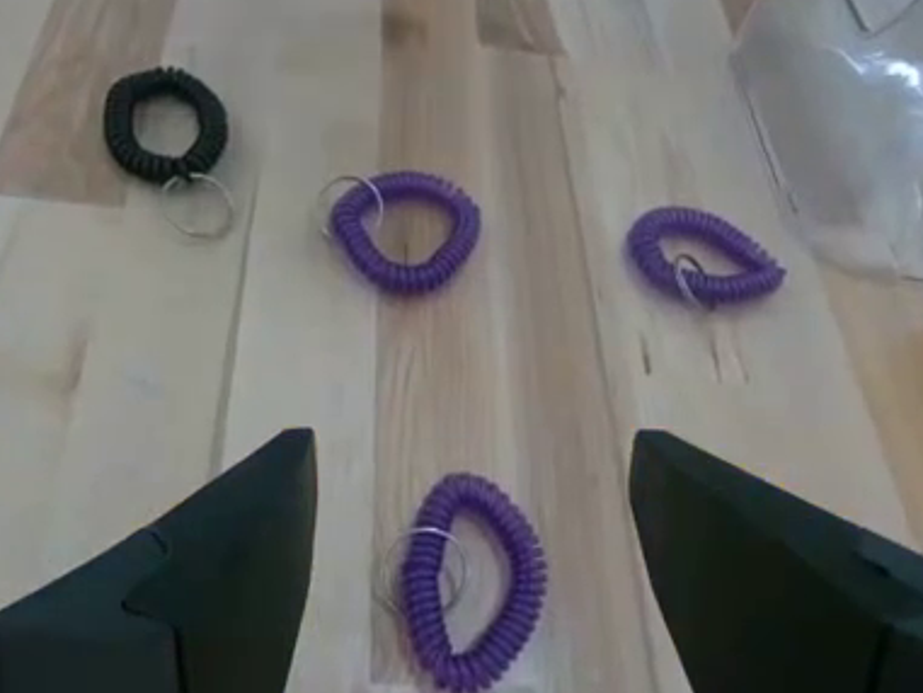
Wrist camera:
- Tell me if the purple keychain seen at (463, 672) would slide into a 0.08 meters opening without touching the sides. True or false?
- true
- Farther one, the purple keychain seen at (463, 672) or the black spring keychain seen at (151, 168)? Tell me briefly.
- That would be the black spring keychain.
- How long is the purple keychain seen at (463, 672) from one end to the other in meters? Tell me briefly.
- I'd say 0.055 meters.
